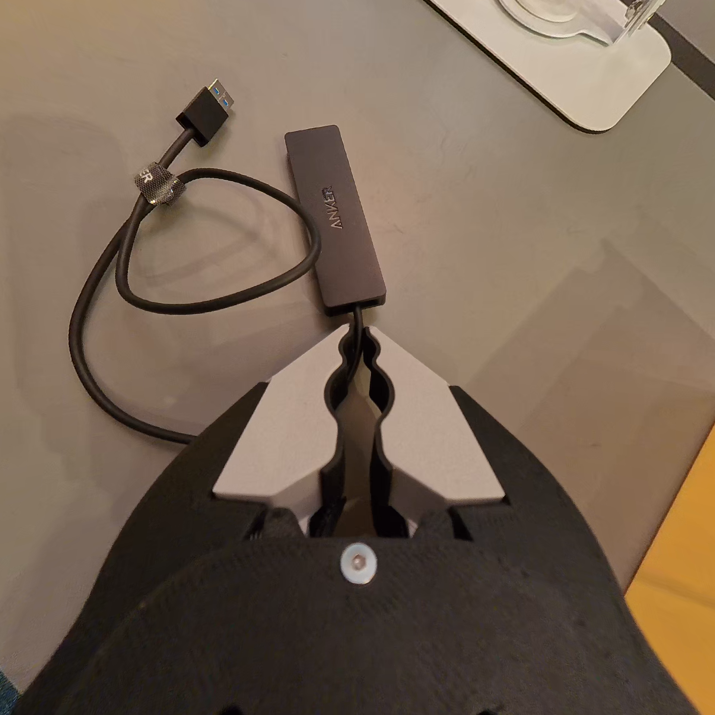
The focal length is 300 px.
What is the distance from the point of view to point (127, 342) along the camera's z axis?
0.442 feet

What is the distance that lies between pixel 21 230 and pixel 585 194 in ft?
1.07

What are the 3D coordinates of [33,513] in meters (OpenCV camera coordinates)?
(-0.123, 0.059, 0.114)

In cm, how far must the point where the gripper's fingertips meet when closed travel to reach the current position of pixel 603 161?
23.1

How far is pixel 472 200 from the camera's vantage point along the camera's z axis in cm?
19.0

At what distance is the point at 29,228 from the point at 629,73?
0.43 m

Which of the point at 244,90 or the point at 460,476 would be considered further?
the point at 244,90

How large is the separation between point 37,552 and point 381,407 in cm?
13.8

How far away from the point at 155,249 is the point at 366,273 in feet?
0.34

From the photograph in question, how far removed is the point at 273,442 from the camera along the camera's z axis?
0.07m

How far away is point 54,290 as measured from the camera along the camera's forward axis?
13.4cm

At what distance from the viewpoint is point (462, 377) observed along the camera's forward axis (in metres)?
0.16

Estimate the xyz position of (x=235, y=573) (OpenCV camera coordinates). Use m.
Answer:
(-0.019, 0.035, 0.048)

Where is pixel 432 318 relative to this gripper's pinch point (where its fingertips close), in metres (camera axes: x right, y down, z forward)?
(0.041, -0.007, 0.012)

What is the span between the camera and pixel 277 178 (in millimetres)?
169

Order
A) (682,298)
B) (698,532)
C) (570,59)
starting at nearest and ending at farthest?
(698,532) < (682,298) < (570,59)

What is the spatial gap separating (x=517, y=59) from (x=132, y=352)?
0.33m

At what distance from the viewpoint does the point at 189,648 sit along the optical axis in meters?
0.04

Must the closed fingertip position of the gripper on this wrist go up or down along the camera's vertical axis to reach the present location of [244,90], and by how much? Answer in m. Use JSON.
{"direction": "up", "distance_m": 0.145}

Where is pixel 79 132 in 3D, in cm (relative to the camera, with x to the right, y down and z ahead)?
(-14.4, -11.6, 15.5)

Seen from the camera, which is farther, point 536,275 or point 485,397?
point 536,275

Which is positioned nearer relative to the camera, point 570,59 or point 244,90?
point 244,90

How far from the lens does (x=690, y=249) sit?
21.3 cm

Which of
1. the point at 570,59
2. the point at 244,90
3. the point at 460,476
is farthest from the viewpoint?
the point at 570,59

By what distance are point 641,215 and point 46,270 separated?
1.169 feet

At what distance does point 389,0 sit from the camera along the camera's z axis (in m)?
0.22

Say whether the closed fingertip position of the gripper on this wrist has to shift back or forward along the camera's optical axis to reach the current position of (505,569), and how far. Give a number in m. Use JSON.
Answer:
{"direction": "back", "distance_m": 0.103}
